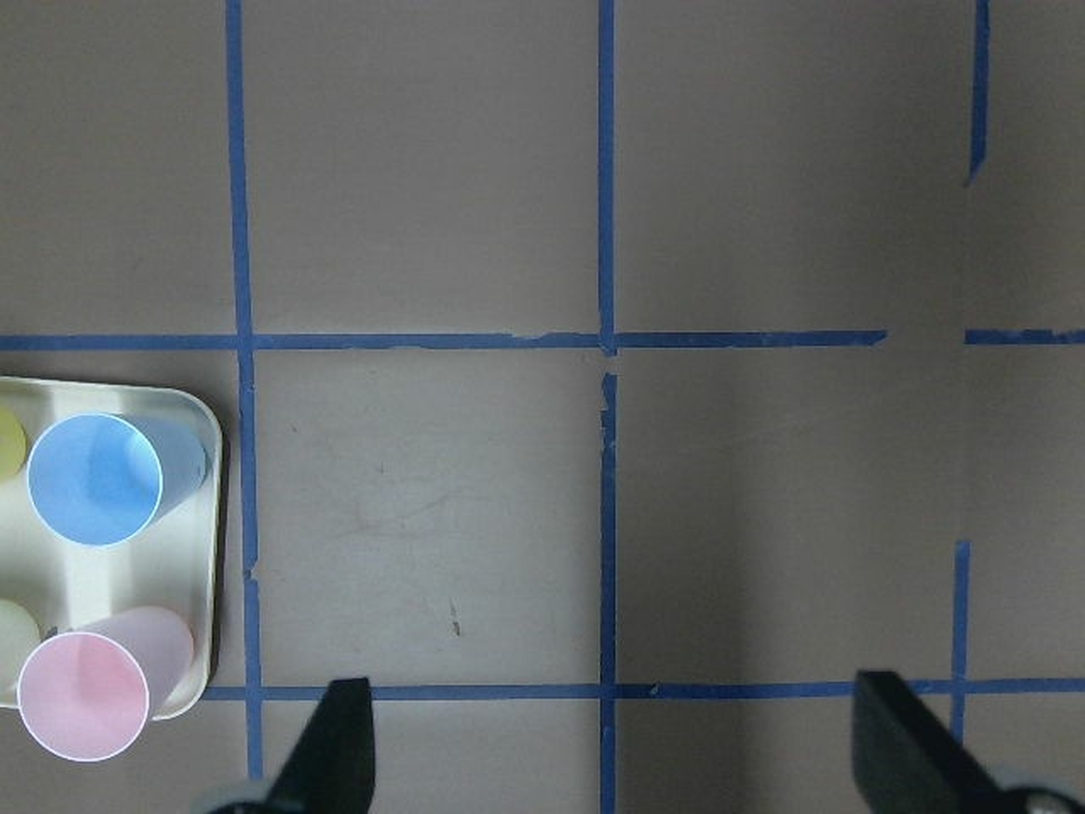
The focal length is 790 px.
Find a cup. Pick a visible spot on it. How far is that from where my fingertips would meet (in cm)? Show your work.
Where the fingertips would meet: at (608, 692), depth ≈ 16.0 cm
Cup: at (95, 682), depth ≈ 49.4 cm
Forward = object depth - fingertip depth = 49.4 - 16.0 = 33.4 cm
Right of the fingertips ≈ -29.7 cm
Down from the fingertips ≈ 11.4 cm
Total distance = √(forward² + right² + down²) = √(33.4² + (-29.7)² + 11.4²) = 46.1 cm
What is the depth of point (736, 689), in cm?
54.0
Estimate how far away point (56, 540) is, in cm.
52.5
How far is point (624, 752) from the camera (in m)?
0.543
